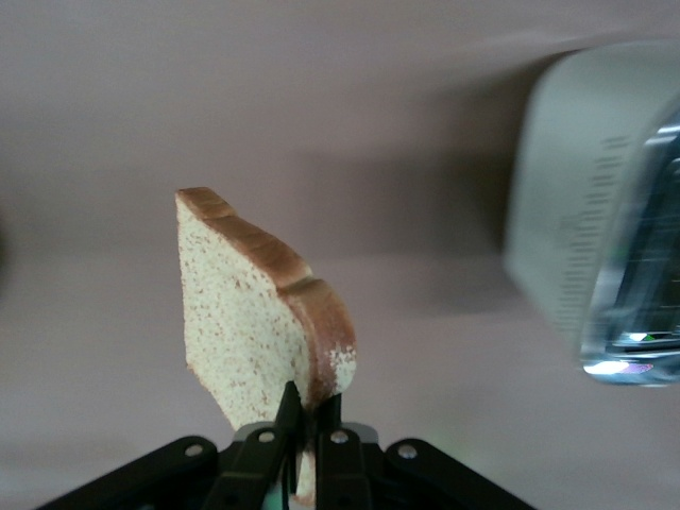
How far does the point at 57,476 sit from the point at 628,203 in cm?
81.2

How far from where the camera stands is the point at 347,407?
1.949 ft

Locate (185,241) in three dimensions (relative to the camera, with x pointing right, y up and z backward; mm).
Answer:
(-71, 7, -184)

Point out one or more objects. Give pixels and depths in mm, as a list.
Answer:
- bread (239, 308): 160 mm
- cream toaster (595, 243): 296 mm

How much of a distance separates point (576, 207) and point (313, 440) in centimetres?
28.2

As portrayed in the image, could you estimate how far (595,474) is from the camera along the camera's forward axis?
72.3cm

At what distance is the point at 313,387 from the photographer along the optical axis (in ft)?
0.435

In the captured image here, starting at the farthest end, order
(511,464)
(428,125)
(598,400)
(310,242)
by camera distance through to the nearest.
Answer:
1. (511,464)
2. (598,400)
3. (310,242)
4. (428,125)

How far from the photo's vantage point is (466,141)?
409 mm

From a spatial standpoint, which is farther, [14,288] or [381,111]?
[14,288]

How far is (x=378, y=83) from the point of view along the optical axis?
0.376 metres

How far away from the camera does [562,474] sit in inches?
28.21

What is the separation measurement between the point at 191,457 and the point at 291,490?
3.9 centimetres

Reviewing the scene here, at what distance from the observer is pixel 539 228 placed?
0.380m

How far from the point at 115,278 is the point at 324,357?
0.415 metres

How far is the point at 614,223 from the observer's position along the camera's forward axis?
274 millimetres

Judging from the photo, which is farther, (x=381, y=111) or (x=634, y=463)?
(x=634, y=463)

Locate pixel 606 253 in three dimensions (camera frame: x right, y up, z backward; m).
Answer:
(0.184, 0.002, -0.285)
